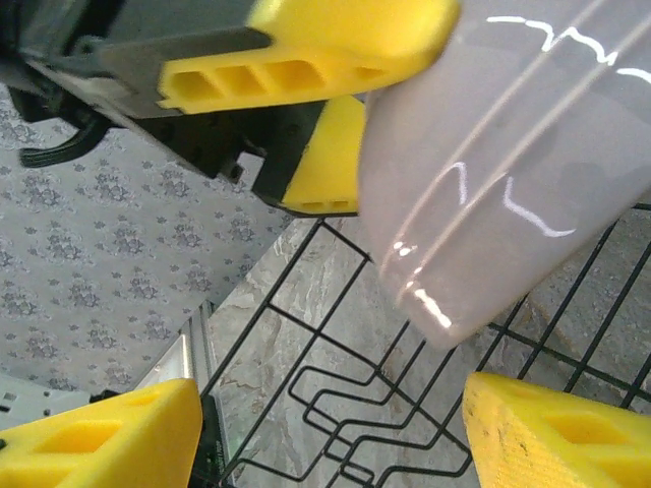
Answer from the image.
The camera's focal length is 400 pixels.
Camera-to-surface at (205, 284) range?
approx. 685 millimeters
Camera-to-surface at (528, 463) range?
approx. 65 millimeters
Camera-to-surface at (465, 402) range?
approx. 93 millimeters
Camera-to-surface at (410, 361) range?
approx. 327 millimeters
Camera-to-surface at (67, 276) range?
approx. 600 millimeters
Camera-to-surface at (131, 413) range?
approx. 73 millimeters
What depth does the camera see the surface at (79, 304) at?
approx. 625 millimeters
Distance, the surface at (205, 284) to the surface at (410, 361)?
approx. 454 millimeters
